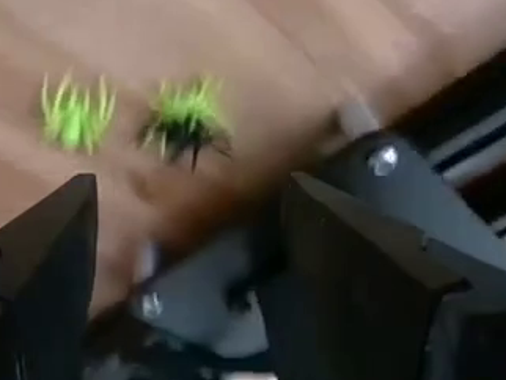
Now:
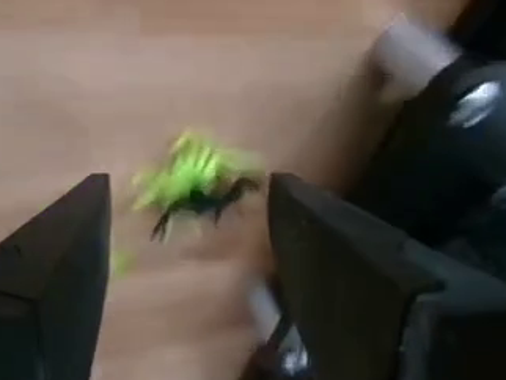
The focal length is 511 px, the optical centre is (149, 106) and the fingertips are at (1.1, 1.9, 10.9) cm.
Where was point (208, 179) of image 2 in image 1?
[197, 120]
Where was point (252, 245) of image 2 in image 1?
[176, 202]
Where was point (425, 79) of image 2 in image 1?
[362, 133]
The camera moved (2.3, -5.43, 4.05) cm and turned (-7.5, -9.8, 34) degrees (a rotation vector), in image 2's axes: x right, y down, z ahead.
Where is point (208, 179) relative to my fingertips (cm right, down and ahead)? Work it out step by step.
In image 1: (197, 120)
Lens distortion: small
Corrected for the turn = (197, 120) rotated by (7.5, 9.8, -34) degrees = (263, 0)
Parallax in y = 0 − 179 = -179 px
Pixels from centre = 0 − 106 = -106 px
Depth = (focal length × move down − pixels from centre × move ahead) ÷ parallax = (511 × (-5.43) − (-106) × 4.05) ÷ (-179) = (-2774.73 − (-429.3)) ÷ (-179) = -2345.43 ÷ (-179) = 13.1 cm
Right of the camera = (x − centre x) × depth ÷ focal length = (208 − 149) × 13.1 ÷ 511 = 1.5 cm
Down from the camera = (y − centre y) × depth ÷ focal length = (179 − 106) × 13.1 ÷ 511 = 1.9 cm
From the fingertips = (right, down, depth) − fingertips = (1.5, 1.9, 13.1) − (1.1, 1.9, 10.9) = (0.4, 0.0, 2.2) cm
Is that point where the fingertips would close? no
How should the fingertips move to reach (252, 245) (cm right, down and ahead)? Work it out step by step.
In image 1: (176, 202)
Lens distortion: small
Corrected for the turn = (176, 202) rotated by (7.5, 9.8, -34) degrees = (291, 82)
Parallax in y = 82 − 245 = -163 px
Pixels from centre = 82 − 106 = -24 px
Depth = (focal length × move down − pixels from centre × move ahead) ÷ parallax = (511 × (-5.43) − (-24) × 4.05) ÷ (-163) = (-2774.73 − (-97.2)) ÷ (-163) = -2677.53 ÷ (-163) = 16.4 cm
Right of the camera = (x − centre x) × depth ÷ focal length = (252 − 149) × 16.4 ÷ 511 = 3.3 cm
Down from the camera = (y − centre y) × depth ÷ focal length = (245 − 106) × 16.4 ÷ 511 = 4.5 cm
From the fingertips = (right, down, depth) − fingertips = (3.3, 4.5, 16.4) − (1.1, 1.9, 10.9) = (2.2, 2.6, 5.5) cm
Is that point where the fingertips would close? no
